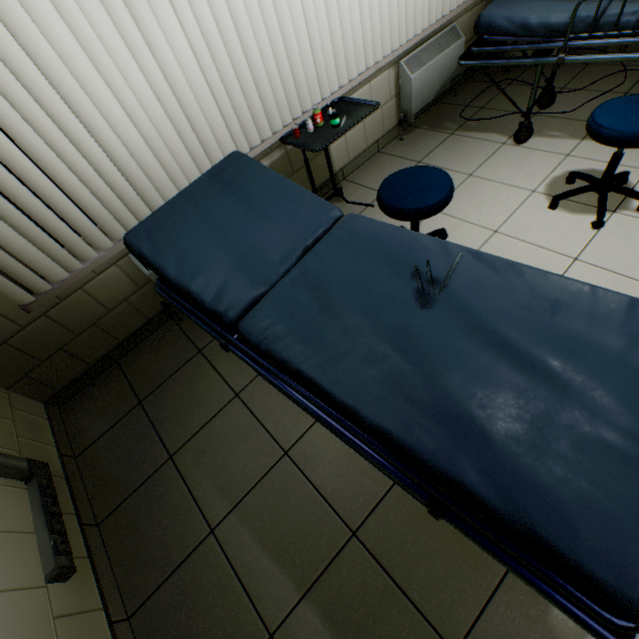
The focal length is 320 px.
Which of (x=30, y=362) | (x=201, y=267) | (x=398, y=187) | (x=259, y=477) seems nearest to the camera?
(x=201, y=267)

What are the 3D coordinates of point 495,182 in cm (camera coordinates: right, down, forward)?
(139, -108, 252)

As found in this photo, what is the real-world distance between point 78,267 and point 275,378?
1.48m

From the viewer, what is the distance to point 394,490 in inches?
58.6

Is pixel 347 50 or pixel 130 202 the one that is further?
pixel 347 50

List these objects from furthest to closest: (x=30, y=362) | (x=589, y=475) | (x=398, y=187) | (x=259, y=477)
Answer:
1. (x=30, y=362)
2. (x=398, y=187)
3. (x=259, y=477)
4. (x=589, y=475)

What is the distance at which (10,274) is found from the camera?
1.69 meters

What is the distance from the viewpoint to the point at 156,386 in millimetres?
2186

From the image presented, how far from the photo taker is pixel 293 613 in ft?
4.36

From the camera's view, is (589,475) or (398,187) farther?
(398,187)

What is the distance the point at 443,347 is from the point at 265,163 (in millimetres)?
2113

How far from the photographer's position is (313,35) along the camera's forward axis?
2.10 m

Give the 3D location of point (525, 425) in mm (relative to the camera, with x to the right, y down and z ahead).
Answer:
(509, 263, 789)

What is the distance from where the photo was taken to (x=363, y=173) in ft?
9.96

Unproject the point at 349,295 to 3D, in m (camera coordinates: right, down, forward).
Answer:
(0.11, -0.09, 1.17)

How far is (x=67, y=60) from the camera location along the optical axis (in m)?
1.44

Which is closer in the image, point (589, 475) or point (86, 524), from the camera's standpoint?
point (589, 475)

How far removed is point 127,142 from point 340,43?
163 centimetres

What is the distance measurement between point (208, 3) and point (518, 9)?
2.00m

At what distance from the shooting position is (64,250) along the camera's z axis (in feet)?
5.79

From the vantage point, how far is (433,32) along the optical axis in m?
2.93

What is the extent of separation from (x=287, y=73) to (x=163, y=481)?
8.64 ft

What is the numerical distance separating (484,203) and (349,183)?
1196mm
